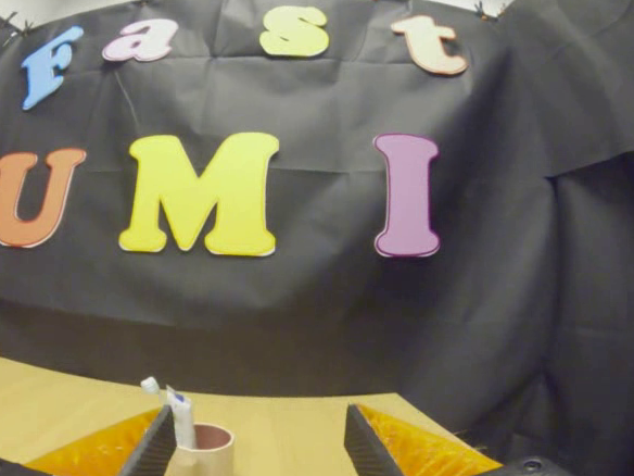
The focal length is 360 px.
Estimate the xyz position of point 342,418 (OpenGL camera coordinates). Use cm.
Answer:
(6.4, -40.6, -60.7)

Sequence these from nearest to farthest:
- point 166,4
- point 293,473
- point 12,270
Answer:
1. point 293,473
2. point 12,270
3. point 166,4

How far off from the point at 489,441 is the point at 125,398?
95.1 cm

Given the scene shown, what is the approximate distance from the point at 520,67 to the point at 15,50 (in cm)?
197.8

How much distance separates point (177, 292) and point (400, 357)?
530 millimetres

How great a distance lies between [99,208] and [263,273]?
45.7cm

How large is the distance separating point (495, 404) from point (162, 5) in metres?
1.801

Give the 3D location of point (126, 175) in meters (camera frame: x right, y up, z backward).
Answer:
(-0.472, 0.186, -0.767)

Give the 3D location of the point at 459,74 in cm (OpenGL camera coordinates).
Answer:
(43.9, 54.4, -85.8)

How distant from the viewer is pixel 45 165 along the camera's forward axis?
754 mm

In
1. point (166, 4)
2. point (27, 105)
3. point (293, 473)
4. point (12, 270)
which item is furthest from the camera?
point (166, 4)

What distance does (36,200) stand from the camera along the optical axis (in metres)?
0.725

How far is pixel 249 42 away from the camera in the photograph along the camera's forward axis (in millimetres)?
873

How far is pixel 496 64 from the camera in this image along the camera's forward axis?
33.80 inches

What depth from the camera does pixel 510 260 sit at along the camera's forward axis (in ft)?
2.488

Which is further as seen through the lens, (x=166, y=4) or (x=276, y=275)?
(x=166, y=4)

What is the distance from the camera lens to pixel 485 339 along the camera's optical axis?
0.737m

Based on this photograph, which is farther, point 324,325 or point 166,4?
point 166,4

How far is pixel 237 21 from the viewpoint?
88.3cm

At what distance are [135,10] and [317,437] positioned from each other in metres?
1.609

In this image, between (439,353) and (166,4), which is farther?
(166,4)

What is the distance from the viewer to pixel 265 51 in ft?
2.850

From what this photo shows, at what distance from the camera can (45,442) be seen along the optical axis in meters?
0.313
